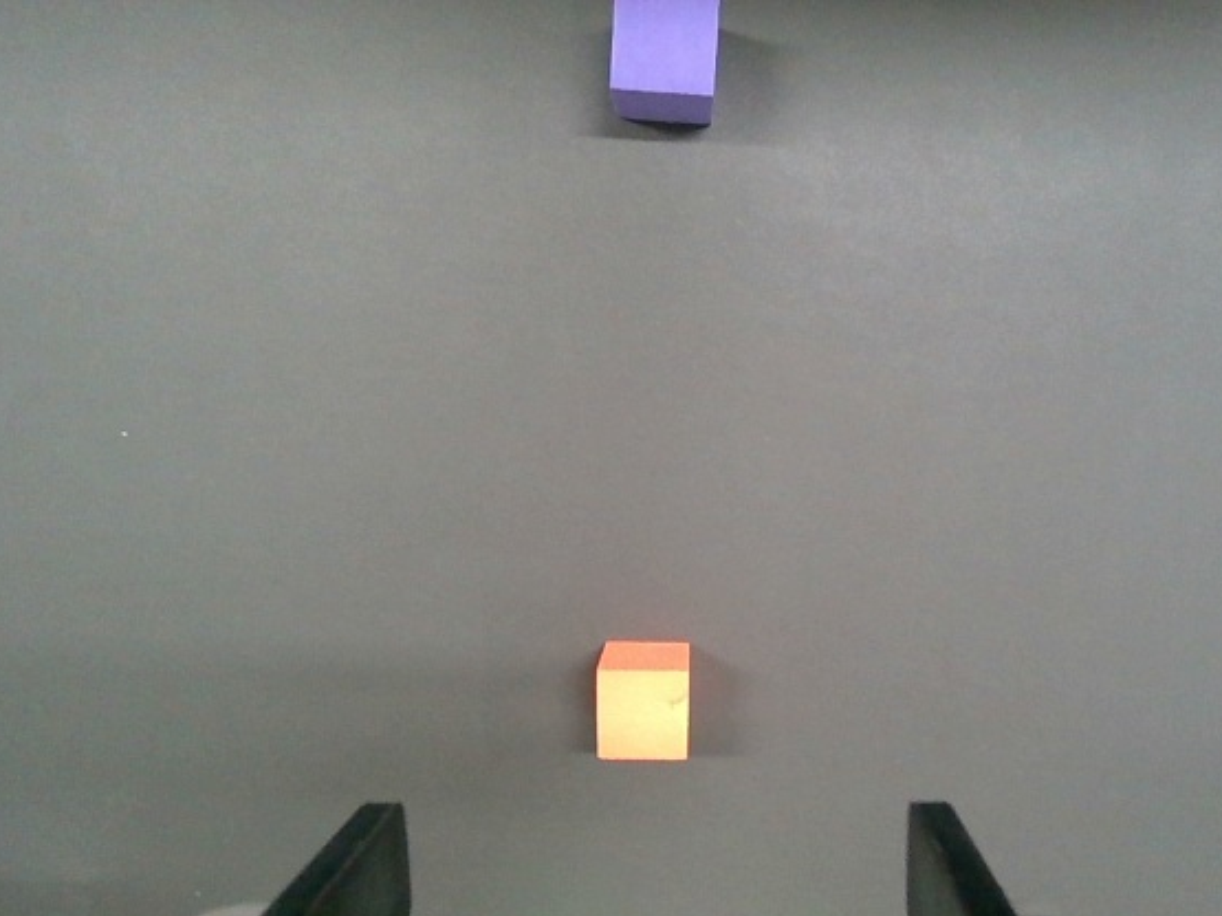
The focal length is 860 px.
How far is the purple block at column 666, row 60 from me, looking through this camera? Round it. Roughly 49 centimetres from the viewpoint.
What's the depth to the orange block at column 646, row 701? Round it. The camera is 56 centimetres from the orange block at column 646, row 701.
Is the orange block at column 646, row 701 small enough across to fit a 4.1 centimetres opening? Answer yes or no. no
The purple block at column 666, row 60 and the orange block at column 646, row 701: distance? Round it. About 39 centimetres.
